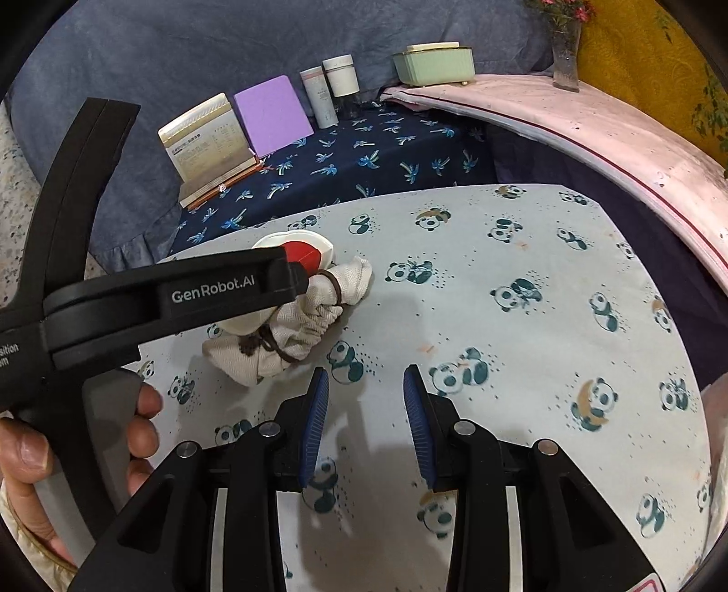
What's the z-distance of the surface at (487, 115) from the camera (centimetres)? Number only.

38.3

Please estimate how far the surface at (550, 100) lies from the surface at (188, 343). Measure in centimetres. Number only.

79.6

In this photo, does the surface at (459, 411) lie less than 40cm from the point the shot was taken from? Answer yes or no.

yes

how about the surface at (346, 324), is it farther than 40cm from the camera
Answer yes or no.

no

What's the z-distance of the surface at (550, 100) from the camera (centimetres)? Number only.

40.4

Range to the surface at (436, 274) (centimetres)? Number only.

20.7

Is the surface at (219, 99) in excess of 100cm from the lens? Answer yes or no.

no

